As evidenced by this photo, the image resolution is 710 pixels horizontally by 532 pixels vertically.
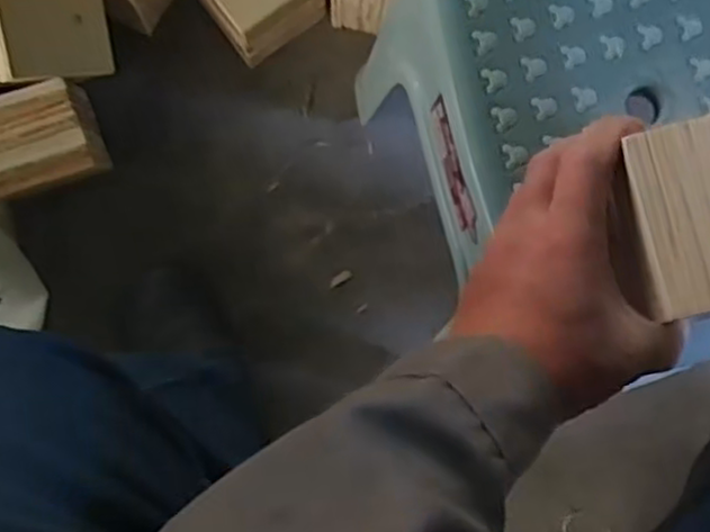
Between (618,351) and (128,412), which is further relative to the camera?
(618,351)

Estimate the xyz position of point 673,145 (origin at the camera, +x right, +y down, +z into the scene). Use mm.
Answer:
(152, -57, 387)

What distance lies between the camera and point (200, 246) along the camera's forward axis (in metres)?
0.754

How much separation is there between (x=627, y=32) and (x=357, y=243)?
1.169ft

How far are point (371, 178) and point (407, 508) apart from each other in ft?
1.793

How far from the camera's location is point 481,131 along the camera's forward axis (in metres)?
0.488

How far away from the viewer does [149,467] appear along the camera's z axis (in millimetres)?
333

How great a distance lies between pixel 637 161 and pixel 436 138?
17.7cm

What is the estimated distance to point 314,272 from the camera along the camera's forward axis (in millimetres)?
780

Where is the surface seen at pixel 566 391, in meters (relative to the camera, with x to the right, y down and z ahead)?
(0.097, 0.058, 0.362)

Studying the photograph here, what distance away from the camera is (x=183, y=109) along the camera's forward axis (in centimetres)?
79.7

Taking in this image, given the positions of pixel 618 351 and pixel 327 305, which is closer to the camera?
pixel 618 351

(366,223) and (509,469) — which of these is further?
(366,223)

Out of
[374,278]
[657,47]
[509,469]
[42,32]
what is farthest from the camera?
[374,278]

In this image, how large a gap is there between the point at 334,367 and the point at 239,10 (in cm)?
34.3

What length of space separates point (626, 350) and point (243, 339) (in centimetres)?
44.5

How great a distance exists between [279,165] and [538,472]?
39.3cm

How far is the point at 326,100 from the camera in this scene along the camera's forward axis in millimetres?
815

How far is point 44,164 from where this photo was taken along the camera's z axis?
0.718 m

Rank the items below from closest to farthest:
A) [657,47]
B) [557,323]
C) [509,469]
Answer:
1. [509,469]
2. [557,323]
3. [657,47]

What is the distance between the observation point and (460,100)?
493 millimetres

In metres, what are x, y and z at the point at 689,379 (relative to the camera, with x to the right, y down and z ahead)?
(0.318, 0.109, 0.755)

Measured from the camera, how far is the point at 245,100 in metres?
0.810
